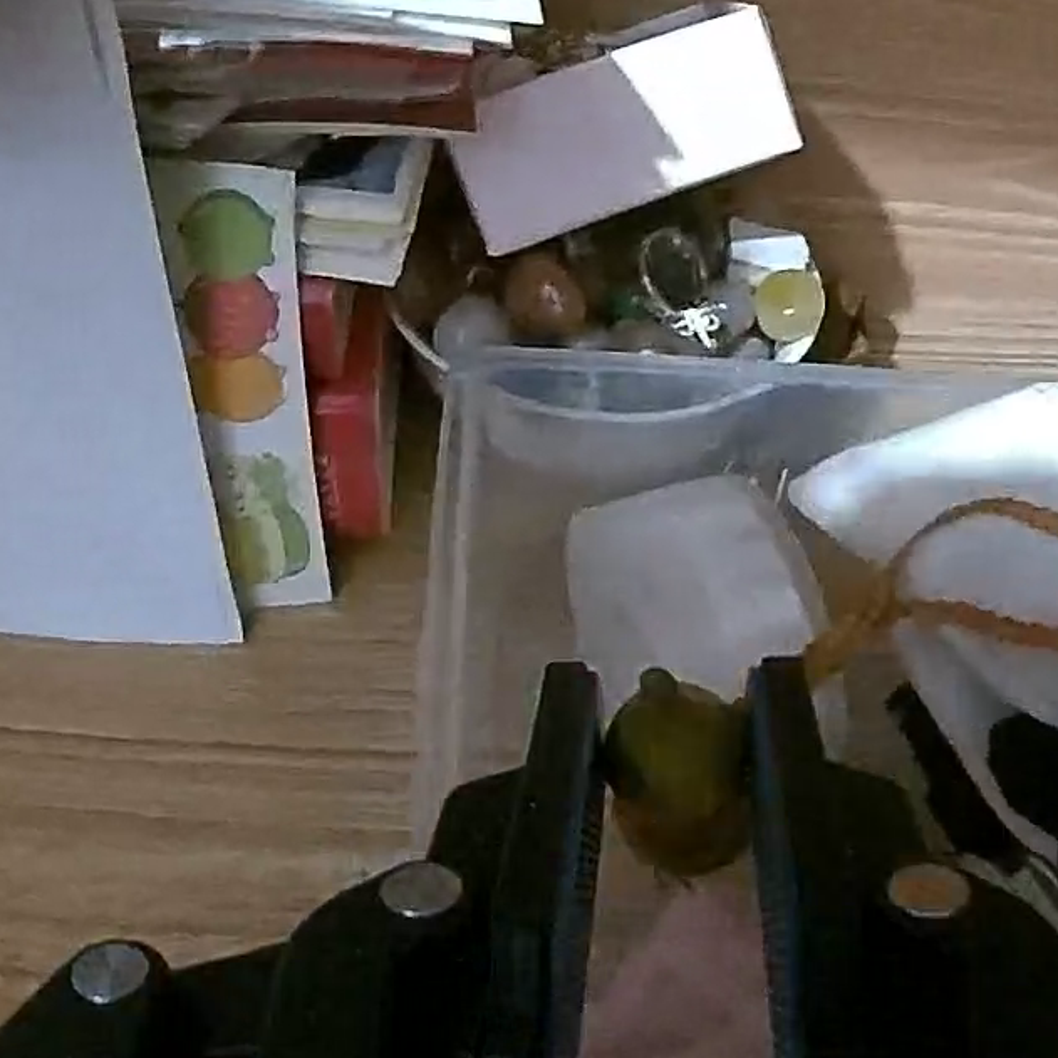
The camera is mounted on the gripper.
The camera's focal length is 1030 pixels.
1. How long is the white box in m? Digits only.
0.072
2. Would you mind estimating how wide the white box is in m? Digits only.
0.034
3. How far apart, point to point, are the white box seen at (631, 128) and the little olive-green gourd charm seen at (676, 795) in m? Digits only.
0.144
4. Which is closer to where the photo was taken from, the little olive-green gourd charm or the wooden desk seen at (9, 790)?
little olive-green gourd charm
